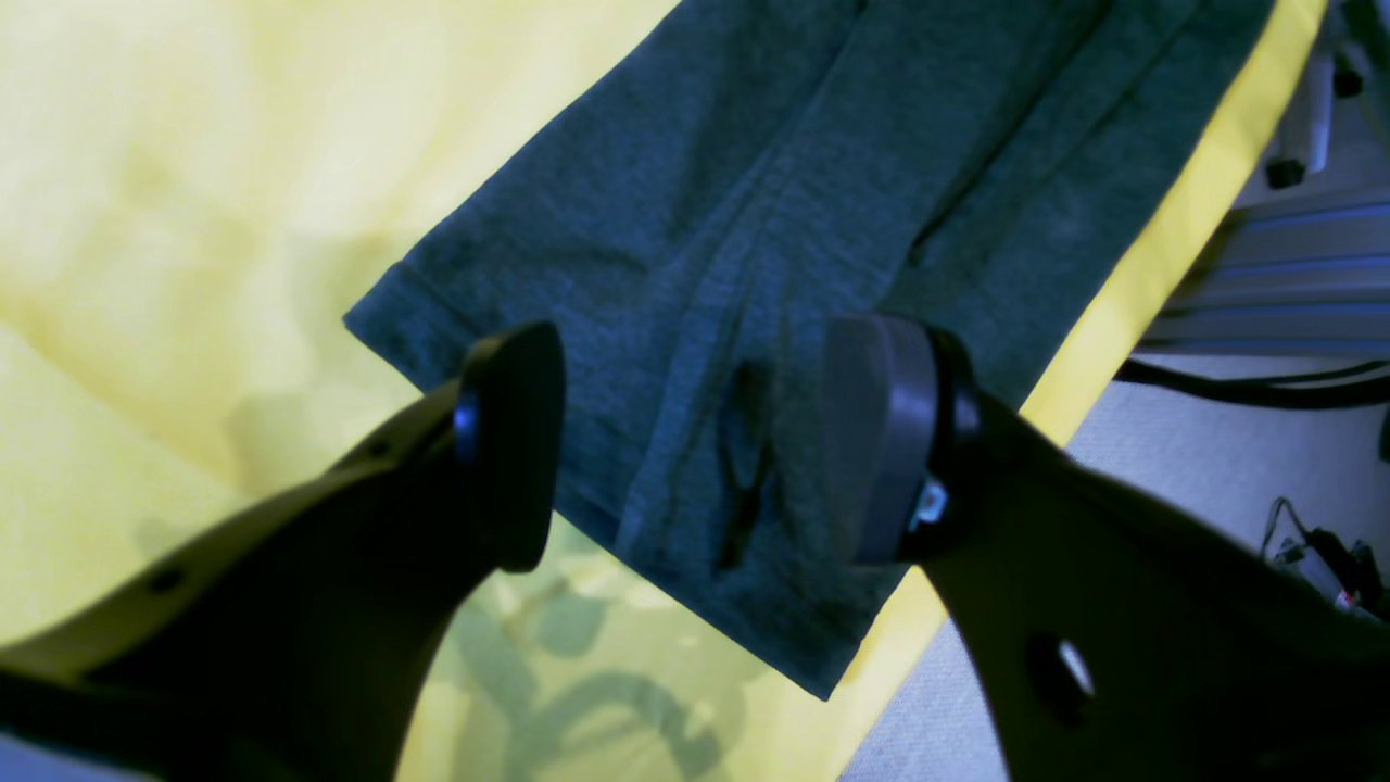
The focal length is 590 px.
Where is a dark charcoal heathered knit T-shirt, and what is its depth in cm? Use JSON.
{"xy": [804, 205], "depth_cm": 17.2}
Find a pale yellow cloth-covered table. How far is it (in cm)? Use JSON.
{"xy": [184, 216], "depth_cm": 15.8}
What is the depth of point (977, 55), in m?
0.18
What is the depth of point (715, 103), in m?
0.18
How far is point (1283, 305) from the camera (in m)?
0.29
